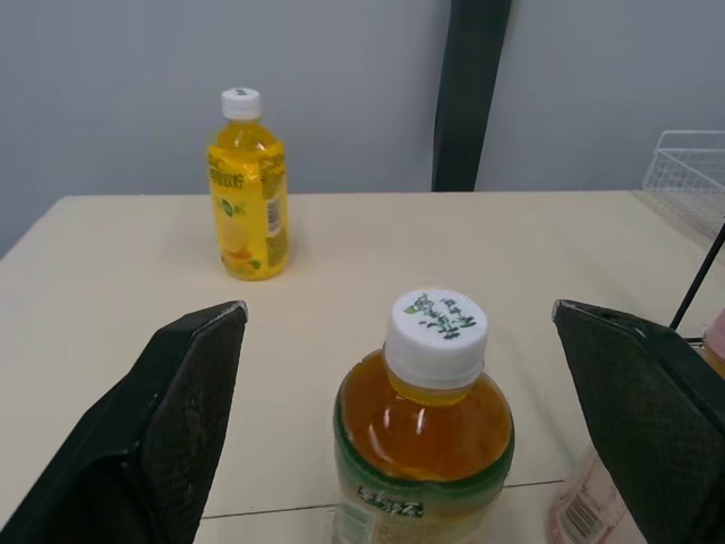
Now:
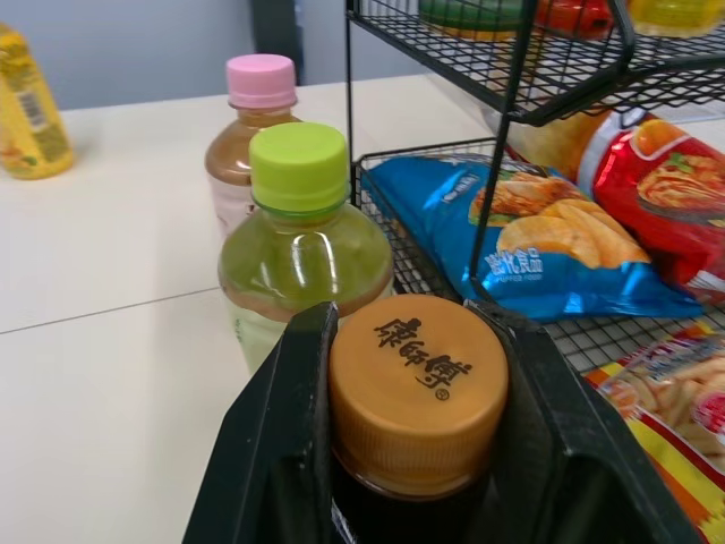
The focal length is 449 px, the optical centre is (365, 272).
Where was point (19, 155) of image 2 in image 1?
[248, 258]
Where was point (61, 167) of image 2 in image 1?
[278, 270]
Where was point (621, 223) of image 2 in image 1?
out of view
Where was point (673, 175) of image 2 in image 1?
out of view
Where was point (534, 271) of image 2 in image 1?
out of view
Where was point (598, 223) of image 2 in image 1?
out of view
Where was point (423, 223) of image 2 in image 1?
out of view
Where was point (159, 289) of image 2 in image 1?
hidden
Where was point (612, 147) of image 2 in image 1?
out of view
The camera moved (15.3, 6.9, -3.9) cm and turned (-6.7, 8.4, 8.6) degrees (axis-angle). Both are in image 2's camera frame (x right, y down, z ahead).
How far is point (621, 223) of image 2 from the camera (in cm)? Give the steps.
Same point in image 1: out of view, so can't triangulate
Depth by eye ≈ 24.8 cm
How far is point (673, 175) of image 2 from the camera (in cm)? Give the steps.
Same point in image 1: out of view, so can't triangulate
Depth by eye ≈ 26.4 cm
